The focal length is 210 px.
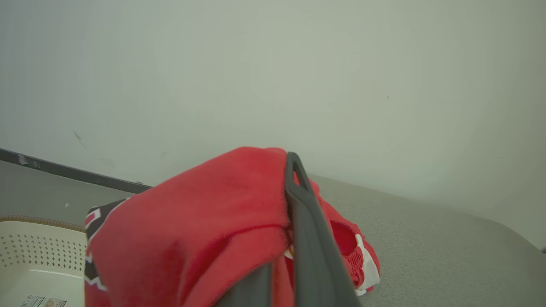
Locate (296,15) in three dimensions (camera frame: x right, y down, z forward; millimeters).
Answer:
(51, -308, 467)

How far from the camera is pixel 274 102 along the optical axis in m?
0.568

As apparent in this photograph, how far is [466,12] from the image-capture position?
1.486ft

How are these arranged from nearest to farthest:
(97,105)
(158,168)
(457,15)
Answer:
1. (457,15)
2. (97,105)
3. (158,168)

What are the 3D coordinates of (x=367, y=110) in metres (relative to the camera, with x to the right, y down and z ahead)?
(0.256, -0.115, 0.576)

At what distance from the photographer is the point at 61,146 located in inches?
24.82

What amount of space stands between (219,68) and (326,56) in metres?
0.264

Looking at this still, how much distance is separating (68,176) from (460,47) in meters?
1.196

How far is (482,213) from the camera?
774 millimetres

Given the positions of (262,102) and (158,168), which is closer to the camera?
(262,102)

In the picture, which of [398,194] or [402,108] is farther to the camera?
[398,194]

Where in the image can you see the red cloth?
(205, 213)

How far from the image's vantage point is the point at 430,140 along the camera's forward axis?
2.037 ft

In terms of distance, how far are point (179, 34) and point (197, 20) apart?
56 millimetres

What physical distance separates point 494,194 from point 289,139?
0.777m

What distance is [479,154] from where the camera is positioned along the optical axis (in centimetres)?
64.4

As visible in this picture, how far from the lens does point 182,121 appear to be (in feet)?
1.952

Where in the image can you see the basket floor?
(39, 272)

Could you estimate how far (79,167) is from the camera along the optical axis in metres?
0.673
